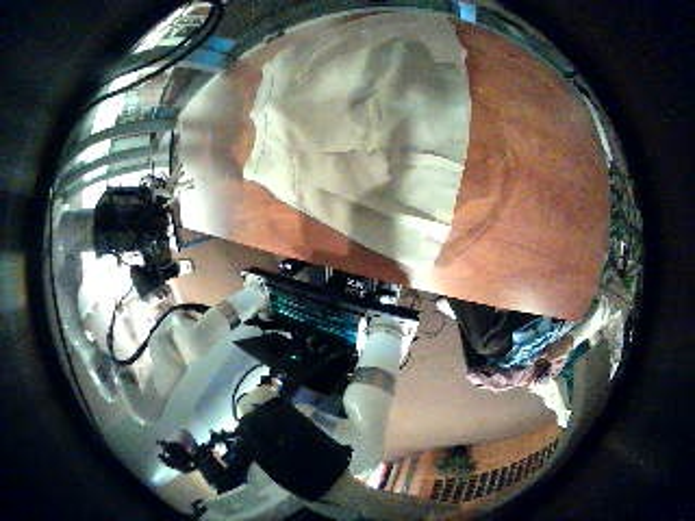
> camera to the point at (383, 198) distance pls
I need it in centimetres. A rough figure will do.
24 cm from the camera.
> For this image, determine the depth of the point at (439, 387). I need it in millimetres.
1241 mm from the camera.
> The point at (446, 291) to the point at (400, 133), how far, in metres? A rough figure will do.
The distance is about 0.27 m.
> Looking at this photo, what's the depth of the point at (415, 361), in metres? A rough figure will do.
Somewhere near 1.24 m.
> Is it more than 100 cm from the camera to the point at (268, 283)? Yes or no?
no
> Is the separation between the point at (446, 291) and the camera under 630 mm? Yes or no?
yes
